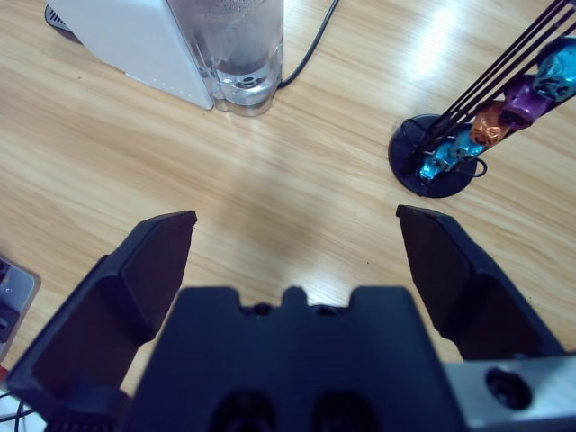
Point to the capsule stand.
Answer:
[407, 160]

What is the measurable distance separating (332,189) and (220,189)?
13.7 centimetres

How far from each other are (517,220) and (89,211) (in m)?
0.526

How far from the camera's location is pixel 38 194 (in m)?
0.319

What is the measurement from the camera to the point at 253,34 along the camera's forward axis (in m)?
0.225

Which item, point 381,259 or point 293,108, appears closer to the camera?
point 381,259

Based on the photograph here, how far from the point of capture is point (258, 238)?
320mm

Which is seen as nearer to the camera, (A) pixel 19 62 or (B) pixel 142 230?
(B) pixel 142 230

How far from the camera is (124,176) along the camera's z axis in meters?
0.326

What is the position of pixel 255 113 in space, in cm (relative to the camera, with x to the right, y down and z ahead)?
(-5.1, -14.4, 33.9)

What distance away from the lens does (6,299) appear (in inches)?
11.36

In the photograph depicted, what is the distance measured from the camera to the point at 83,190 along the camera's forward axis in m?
0.322

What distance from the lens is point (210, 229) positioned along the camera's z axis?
0.319 metres

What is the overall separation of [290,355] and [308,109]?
349mm

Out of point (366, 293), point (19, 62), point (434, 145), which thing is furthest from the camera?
point (19, 62)

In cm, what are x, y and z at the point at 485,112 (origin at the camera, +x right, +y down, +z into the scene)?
(15.2, -9.2, 21.1)

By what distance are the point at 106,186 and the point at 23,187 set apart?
0.344ft

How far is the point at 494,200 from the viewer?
13.26 inches
